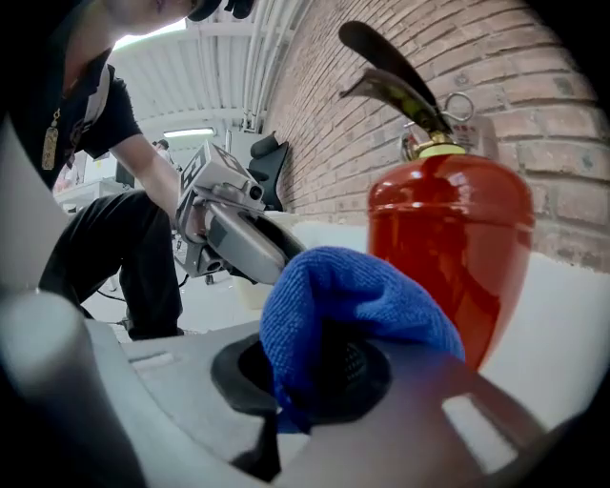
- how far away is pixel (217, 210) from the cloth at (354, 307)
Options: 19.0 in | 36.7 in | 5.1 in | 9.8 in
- 5.1 in
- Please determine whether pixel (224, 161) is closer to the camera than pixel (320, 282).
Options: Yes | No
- No
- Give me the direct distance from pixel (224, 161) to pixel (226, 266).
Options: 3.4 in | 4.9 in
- 4.9 in
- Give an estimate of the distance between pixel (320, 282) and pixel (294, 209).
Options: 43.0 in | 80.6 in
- 43.0 in
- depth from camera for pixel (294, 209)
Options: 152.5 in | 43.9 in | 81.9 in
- 43.9 in
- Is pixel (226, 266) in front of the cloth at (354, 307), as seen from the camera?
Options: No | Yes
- No
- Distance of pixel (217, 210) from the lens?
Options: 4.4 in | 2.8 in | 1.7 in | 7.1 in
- 4.4 in
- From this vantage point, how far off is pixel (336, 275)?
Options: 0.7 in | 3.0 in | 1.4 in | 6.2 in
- 3.0 in
